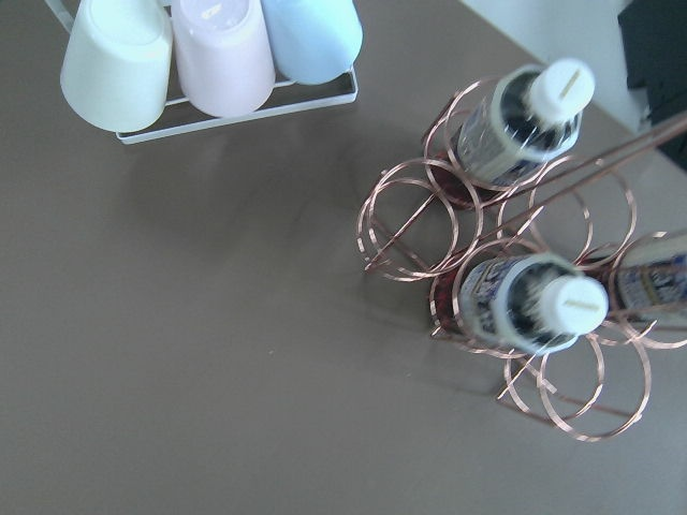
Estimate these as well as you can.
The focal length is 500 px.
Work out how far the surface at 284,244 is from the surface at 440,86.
8.9 inches
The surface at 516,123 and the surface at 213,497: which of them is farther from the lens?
the surface at 213,497
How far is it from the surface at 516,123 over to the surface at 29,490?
19.1 inches
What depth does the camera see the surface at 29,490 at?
16.8 inches
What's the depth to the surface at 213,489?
17.4 inches
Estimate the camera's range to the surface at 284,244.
18.7 inches
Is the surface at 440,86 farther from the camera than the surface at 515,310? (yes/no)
yes
